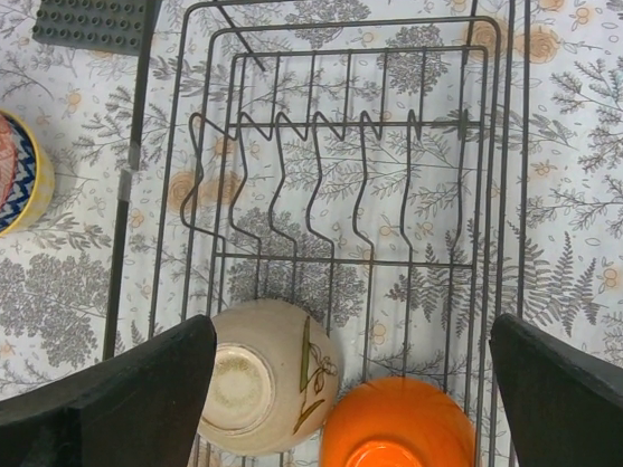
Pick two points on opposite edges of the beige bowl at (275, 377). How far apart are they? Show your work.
Actual size ≈ 10.5 cm
Edge pixels: (262, 454), (282, 302)
Size in pixels = √((282 - 262)² + (454 - 302)²) = 153 px
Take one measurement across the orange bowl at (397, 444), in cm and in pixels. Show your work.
Actual size ≈ 10.3 cm
Edge pixels: (320, 453), (474, 453)
Size in pixels = 474 - 320 = 154 px
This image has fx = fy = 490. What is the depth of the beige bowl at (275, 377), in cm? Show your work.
Distance from the camera = focal length × actual size / size in pixels = 490 × 10.5 / 153 = 33.6 cm
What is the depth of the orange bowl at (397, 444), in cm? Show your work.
Distance from the camera = focal length × actual size / size in pixels = 490 × 10.3 / 154 = 32.8 cm
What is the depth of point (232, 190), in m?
0.424
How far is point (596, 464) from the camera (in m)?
0.085
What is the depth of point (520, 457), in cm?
12.4
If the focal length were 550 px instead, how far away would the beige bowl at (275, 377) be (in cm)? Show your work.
Distance from the camera = focal length × actual size / size in pixels = 550 × 10.5 / 153 = 37.7 cm
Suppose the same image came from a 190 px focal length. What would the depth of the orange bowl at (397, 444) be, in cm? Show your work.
Distance from the camera = focal length × actual size / size in pixels = 190 × 10.3 / 154 = 12.7 cm
